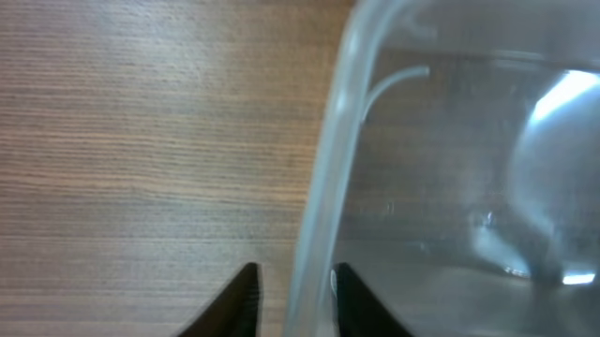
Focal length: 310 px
quick check: the container at pixel (453, 206) left or right of the tool tip
right

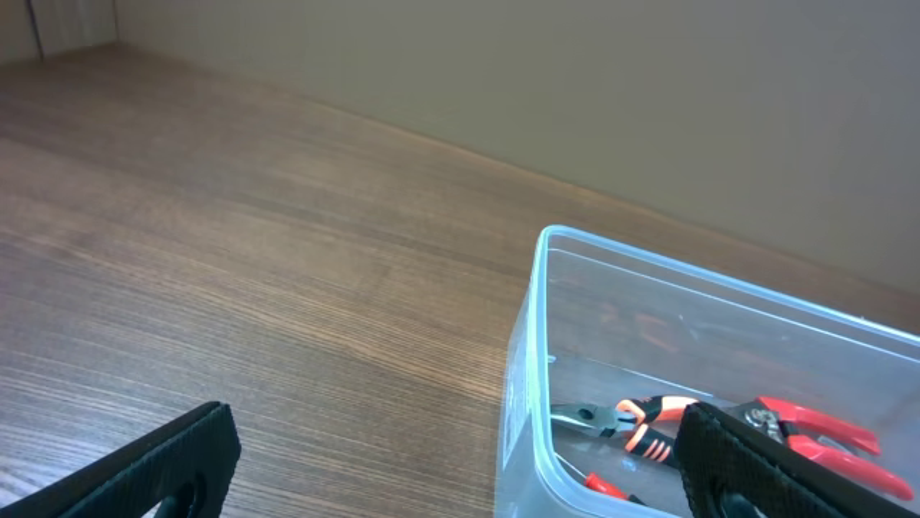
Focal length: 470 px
quick check: the pliers at pixel (781, 417) left or right of the tool tip
right

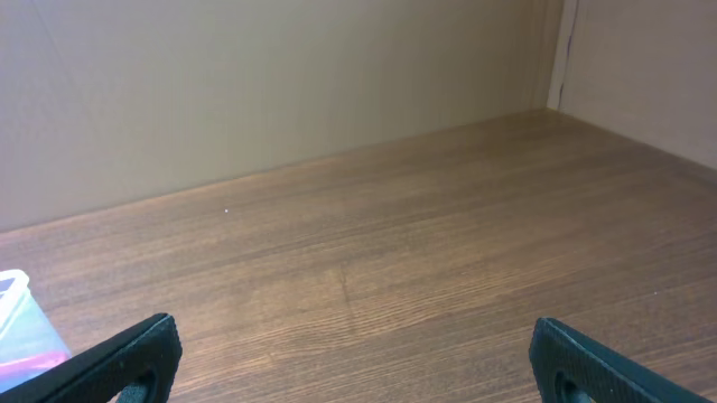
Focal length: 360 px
quick check: the container at pixel (34, 348) left or right of the tool tip
left

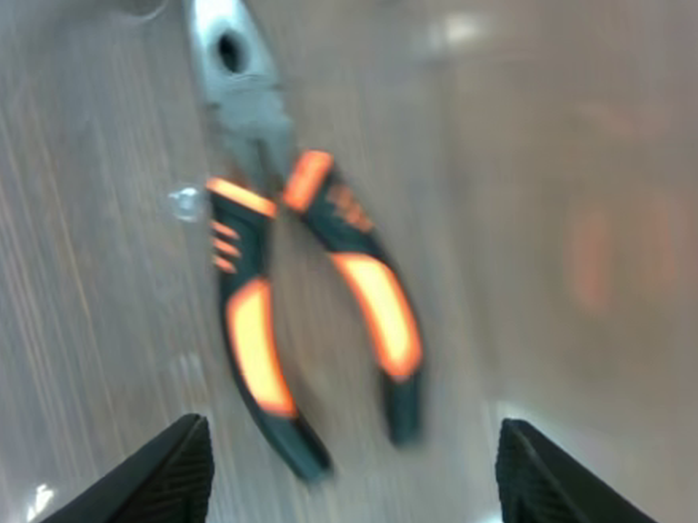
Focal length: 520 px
quick check: the pliers at pixel (234, 62) left or right of the tool tip
left

